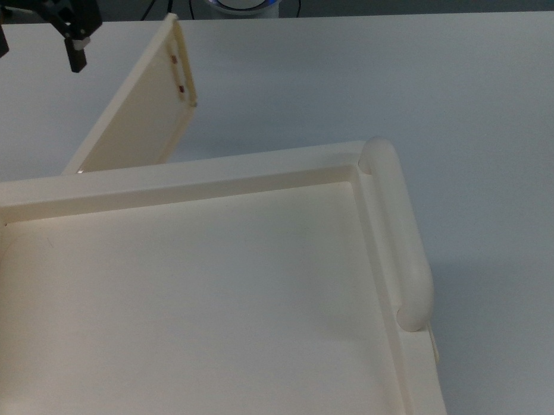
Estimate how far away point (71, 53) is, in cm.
54.4
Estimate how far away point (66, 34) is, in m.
0.527
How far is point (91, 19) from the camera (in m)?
0.530
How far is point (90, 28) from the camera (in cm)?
52.2
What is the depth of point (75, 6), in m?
0.504
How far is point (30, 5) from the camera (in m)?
0.509
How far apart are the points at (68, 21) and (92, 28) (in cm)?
3.4
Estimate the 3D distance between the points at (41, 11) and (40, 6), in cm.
0.5
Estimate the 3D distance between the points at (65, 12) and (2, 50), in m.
0.099
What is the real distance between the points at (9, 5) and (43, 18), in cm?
3.9
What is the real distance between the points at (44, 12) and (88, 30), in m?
0.043
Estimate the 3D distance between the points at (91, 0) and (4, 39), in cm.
12.8
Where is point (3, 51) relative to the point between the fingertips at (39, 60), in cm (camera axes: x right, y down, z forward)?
-4.1, -1.1, 0.3
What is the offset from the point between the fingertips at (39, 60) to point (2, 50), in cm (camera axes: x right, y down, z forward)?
-4.1, -1.1, 0.2
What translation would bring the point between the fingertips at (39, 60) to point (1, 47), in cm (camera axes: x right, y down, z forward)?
-4.1, -1.4, -0.1
